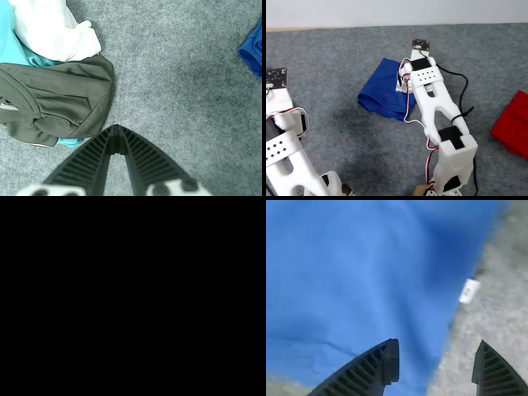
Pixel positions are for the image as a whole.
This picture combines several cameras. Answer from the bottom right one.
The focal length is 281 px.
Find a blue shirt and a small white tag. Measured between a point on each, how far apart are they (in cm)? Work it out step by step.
Blue shirt: at (350, 246), depth ≈ 17.7 cm
Small white tag: at (467, 290), depth ≈ 17.5 cm
Gap across the image ≈ 7.9 cm
Depth gap = 17.7 - 17.5 = 0.2 cm
Straight-line distance = √(gap across the image² + depth gap²) = √(7.9² + 0.2²) = 7.9 cm
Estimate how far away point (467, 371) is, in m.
0.188
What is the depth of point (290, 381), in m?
0.206
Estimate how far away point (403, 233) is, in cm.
17.2
